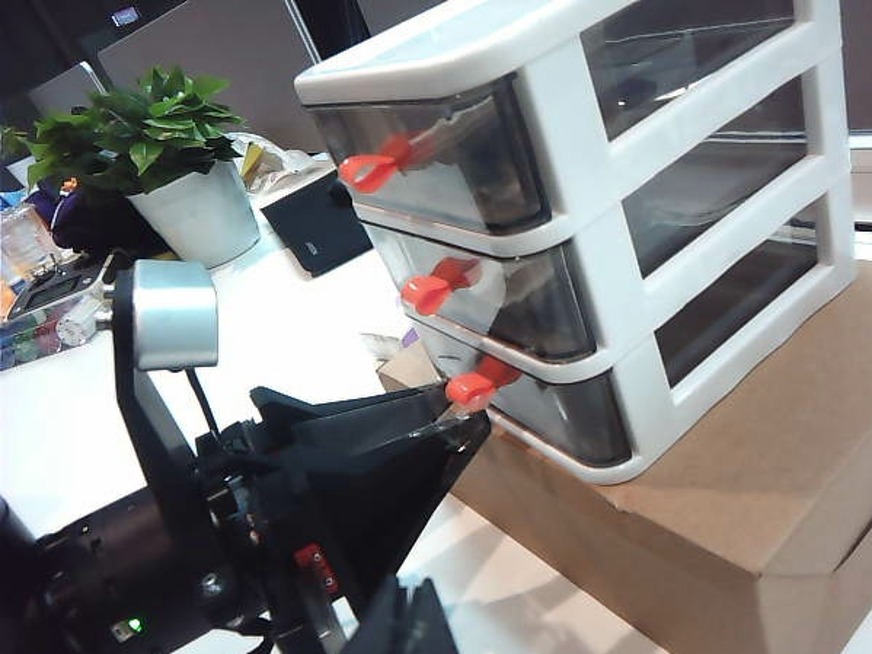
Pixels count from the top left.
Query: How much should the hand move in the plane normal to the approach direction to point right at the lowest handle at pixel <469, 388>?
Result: 0.004 meters to the right; 0.075 meters down.
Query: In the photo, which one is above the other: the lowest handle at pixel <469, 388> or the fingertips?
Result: The lowest handle at pixel <469, 388>.
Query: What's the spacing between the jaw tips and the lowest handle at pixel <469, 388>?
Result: 0.178 meters.
